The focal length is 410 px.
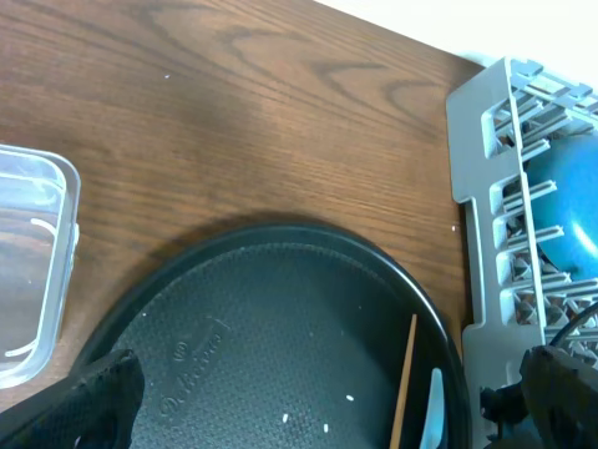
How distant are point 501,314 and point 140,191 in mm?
366

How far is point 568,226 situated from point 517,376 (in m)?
0.182

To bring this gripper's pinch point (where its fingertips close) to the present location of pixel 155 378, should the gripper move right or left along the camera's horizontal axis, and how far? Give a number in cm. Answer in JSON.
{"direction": "left", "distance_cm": 11.9}

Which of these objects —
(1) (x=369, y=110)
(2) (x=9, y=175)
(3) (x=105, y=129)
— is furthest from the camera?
(1) (x=369, y=110)

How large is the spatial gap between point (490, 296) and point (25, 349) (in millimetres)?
411

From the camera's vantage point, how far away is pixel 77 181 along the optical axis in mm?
258

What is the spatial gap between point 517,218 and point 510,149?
77 mm

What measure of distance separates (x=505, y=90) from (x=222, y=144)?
0.323 meters

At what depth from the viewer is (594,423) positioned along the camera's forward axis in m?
0.068

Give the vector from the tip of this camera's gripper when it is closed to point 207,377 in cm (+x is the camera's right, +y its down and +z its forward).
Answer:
(-8.2, 9.1, 24.3)

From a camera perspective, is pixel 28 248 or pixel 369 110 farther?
pixel 369 110

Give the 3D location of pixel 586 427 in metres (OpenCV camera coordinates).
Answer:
(0.054, 0.038, 0.071)

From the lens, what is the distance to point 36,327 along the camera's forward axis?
309 mm

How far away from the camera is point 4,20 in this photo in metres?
0.366

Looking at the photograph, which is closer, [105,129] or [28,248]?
[28,248]

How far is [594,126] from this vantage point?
0.552m

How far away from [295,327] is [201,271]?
99mm

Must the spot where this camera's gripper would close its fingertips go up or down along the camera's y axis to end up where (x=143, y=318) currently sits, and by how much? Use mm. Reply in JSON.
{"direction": "down", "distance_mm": 41}

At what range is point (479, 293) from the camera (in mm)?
429

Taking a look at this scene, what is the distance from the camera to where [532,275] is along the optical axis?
373 millimetres

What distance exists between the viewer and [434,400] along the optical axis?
40.0cm

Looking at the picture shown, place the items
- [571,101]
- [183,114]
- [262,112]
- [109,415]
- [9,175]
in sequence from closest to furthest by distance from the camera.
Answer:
1. [109,415]
2. [9,175]
3. [183,114]
4. [262,112]
5. [571,101]

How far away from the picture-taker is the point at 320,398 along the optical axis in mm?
363

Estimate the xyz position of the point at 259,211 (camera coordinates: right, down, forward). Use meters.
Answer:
(-0.037, -0.013, 0.398)

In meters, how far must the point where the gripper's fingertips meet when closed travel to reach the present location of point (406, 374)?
0.342

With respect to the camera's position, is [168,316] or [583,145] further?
[583,145]

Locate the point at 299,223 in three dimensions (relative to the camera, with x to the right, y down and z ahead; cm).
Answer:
(0.2, -0.1, 39.5)
